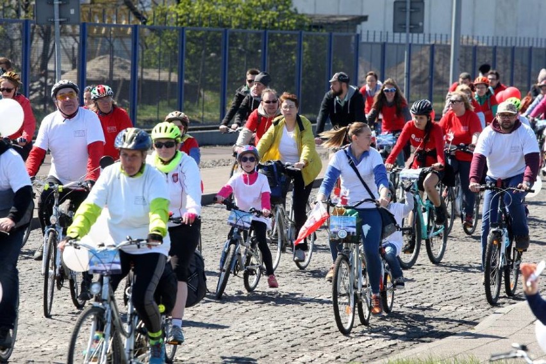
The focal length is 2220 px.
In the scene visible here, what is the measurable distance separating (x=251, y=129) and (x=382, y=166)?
264 inches

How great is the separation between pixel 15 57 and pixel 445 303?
74.1ft

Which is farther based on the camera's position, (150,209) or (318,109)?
(318,109)

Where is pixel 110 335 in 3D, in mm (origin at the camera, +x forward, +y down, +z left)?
(12242, 847, 897)

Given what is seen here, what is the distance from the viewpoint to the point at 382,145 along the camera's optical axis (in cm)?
3008

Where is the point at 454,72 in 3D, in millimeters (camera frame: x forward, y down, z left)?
(46875, -2323, -3840)

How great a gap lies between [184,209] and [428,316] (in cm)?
326

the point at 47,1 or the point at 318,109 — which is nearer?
the point at 47,1

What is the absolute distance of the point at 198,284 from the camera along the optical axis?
15234 millimetres

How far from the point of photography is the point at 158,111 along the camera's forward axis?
46219 millimetres

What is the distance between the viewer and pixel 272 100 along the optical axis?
23937 millimetres

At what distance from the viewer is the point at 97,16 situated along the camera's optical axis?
51.3 metres

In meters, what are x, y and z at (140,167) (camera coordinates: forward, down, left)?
(12.95, -0.08, 0.77)

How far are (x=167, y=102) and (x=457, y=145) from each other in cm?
2043

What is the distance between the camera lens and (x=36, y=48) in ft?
135

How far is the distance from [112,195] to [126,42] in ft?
104

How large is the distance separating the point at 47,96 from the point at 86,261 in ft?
96.0

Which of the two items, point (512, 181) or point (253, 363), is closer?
point (253, 363)

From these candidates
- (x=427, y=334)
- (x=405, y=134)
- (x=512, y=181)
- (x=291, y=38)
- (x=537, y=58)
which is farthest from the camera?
(x=537, y=58)

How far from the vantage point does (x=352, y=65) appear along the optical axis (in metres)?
57.9

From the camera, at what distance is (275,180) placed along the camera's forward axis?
22437mm

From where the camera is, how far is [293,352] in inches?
611

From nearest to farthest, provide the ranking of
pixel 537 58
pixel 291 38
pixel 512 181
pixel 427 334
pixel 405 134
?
pixel 427 334 → pixel 512 181 → pixel 405 134 → pixel 291 38 → pixel 537 58
